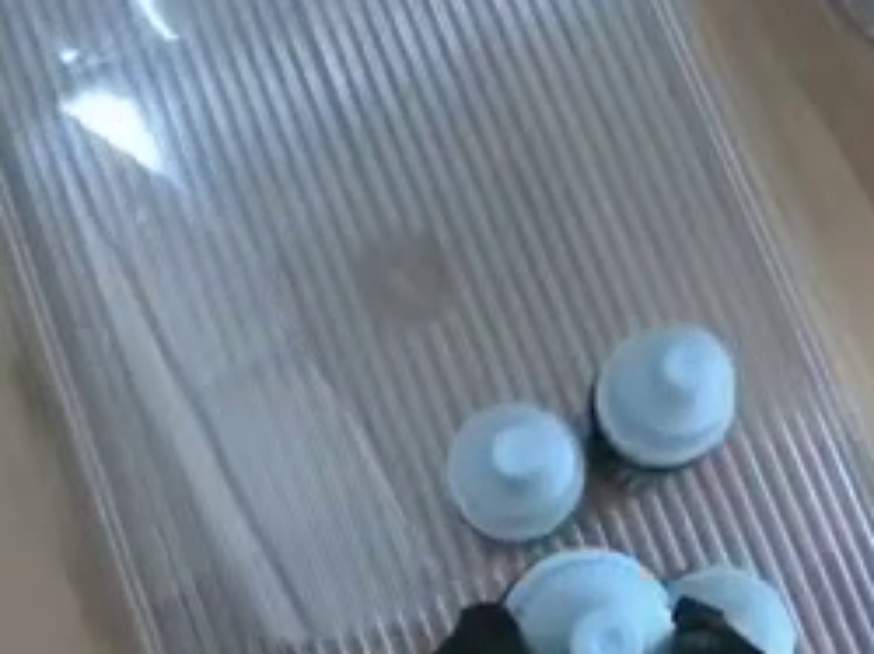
I need to know whether the small bottle at (662, 400) is too wide for fingers that open to 1 cm. Is it?
Options: No | Yes
Yes
Which way does the small bottle at (662, 400) need to move, left or right, to be horizontally centred in the photo?
Options: right | left
left
